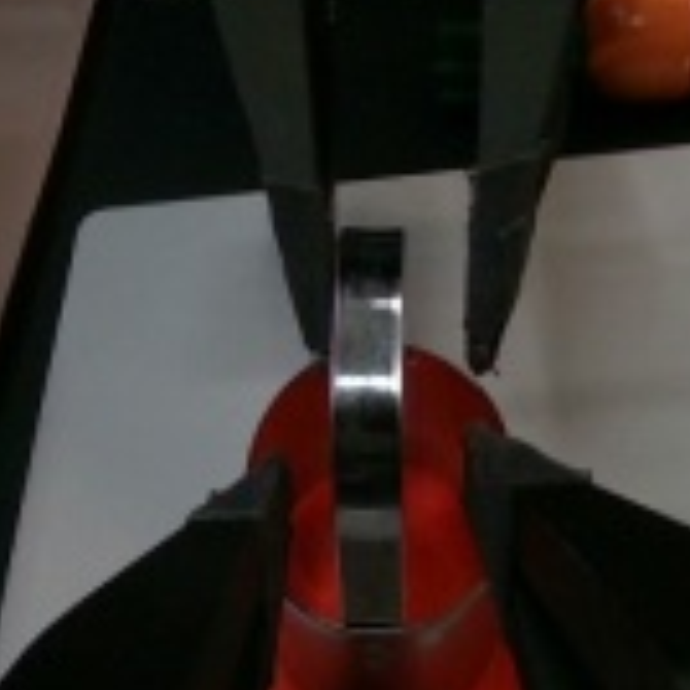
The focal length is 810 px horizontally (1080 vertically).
1. Camera distance of pixel <517, 610>? No need to be exact. Tell me briefly.
It's about 12 centimeters away.
2. Camera distance of pixel <249, 553>? No need to be exact. Tell me briefly.
It's about 11 centimeters away.
3. Camera distance of pixel <260, 373>? No need to be exact. Tell me briefly.
It's about 25 centimeters away.
4. Camera distance of pixel <373, 203>? No need to be exact. Tell me briefly.
It's about 29 centimeters away.
5. Camera distance of pixel <378, 378>? No need to be exact. Tell me briefly.
It's about 13 centimeters away.
